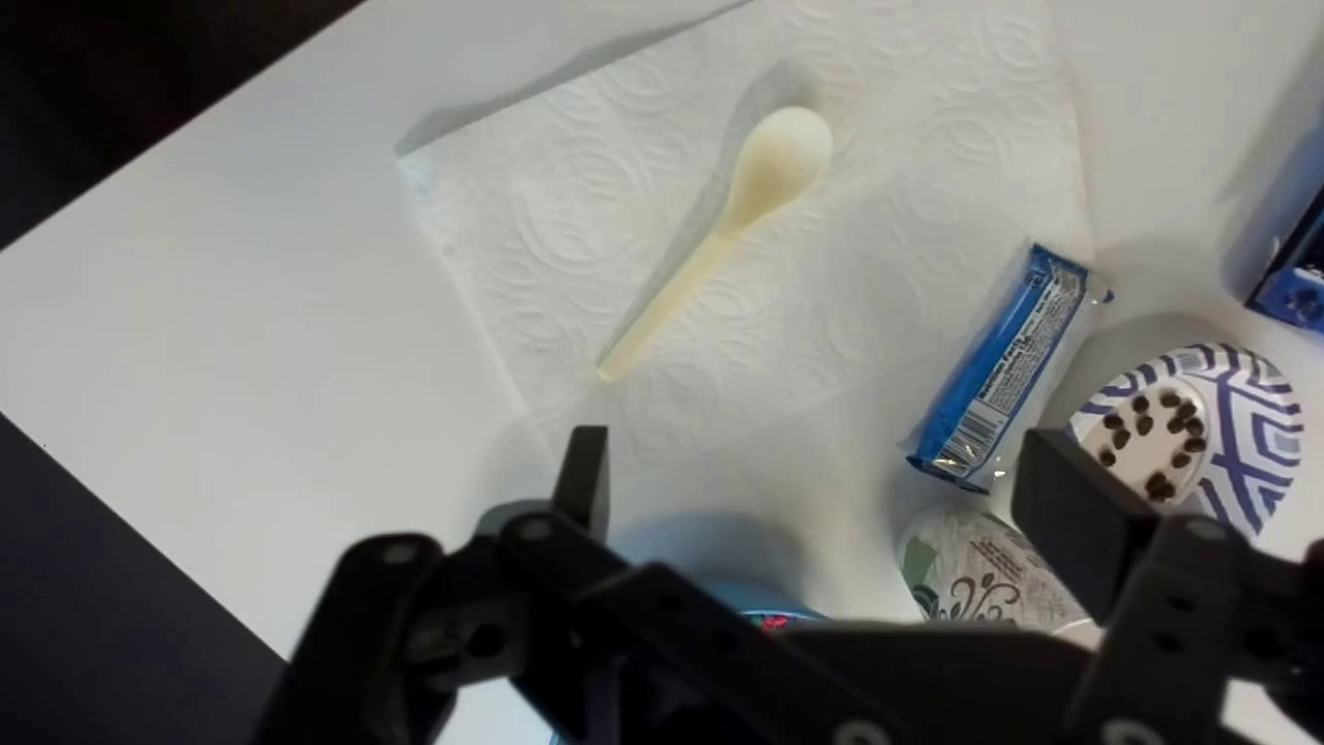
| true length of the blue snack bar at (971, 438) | 12.1cm |
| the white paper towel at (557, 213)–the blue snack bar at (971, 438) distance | 22.5cm |
